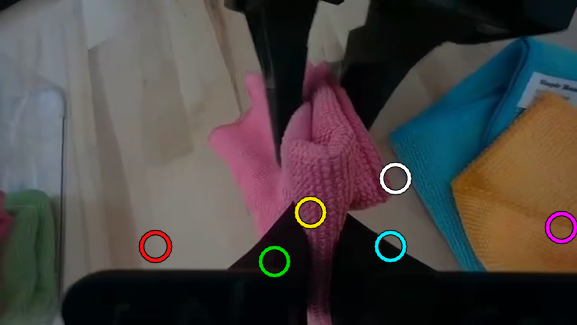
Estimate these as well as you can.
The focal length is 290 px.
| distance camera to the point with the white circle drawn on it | 20 centimeters |
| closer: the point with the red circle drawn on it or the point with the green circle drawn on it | the point with the green circle drawn on it |
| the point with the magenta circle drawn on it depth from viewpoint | 14 centimeters |
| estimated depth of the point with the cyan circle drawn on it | 7 centimeters |
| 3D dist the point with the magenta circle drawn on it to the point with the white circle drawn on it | 9 centimeters |
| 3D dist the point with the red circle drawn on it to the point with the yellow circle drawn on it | 20 centimeters |
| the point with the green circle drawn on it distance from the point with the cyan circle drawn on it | 3 centimeters |
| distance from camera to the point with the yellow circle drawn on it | 7 centimeters |
